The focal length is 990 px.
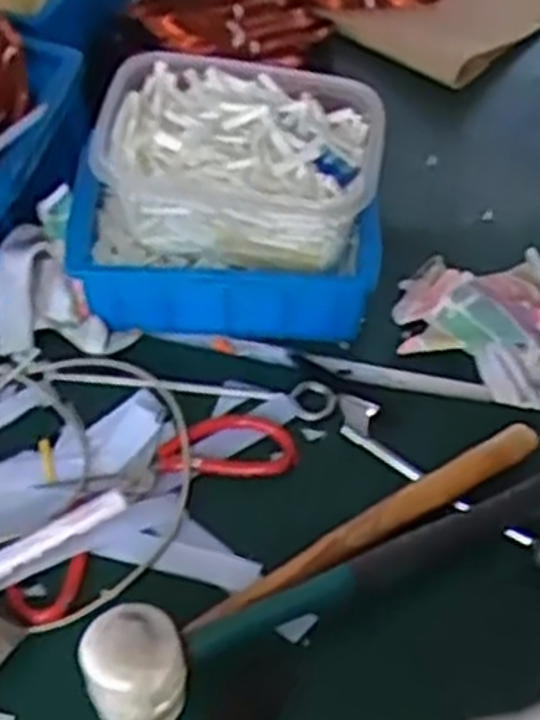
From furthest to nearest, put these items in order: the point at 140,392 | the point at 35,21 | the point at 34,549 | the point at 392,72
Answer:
the point at 392,72 > the point at 35,21 > the point at 140,392 > the point at 34,549

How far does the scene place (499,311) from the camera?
660 millimetres

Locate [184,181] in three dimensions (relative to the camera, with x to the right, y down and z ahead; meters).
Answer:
(-0.048, -0.101, 0.608)

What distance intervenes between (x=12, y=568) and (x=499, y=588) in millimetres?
284

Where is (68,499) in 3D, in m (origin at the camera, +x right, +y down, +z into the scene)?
(-0.121, 0.085, 0.608)

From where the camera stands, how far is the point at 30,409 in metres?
0.650

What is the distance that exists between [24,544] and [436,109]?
1.581ft

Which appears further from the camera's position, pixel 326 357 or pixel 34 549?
pixel 326 357

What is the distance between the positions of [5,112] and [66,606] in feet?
1.074

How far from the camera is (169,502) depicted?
0.606 meters

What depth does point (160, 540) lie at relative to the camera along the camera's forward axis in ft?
1.931

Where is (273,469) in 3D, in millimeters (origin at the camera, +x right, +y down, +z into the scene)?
(2, 70, 623)

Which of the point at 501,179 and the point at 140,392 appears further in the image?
the point at 501,179

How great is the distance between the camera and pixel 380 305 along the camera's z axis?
27.42 inches

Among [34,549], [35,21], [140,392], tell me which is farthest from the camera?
[35,21]

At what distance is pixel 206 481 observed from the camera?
619 millimetres

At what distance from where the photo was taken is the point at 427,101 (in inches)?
32.63

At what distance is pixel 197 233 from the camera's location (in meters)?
0.638

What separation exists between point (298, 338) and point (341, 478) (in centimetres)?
11.1

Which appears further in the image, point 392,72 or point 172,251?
point 392,72

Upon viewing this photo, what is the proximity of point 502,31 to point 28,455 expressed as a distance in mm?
622

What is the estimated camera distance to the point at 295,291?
64.9 cm

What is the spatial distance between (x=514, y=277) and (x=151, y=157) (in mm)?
258
